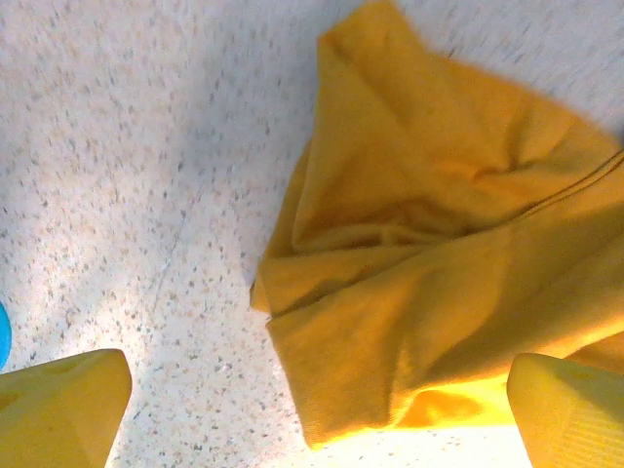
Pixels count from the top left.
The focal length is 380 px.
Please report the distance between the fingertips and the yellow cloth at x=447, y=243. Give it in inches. 4.4in
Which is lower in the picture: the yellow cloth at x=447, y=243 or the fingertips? the fingertips
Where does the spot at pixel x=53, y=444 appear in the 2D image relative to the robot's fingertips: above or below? below
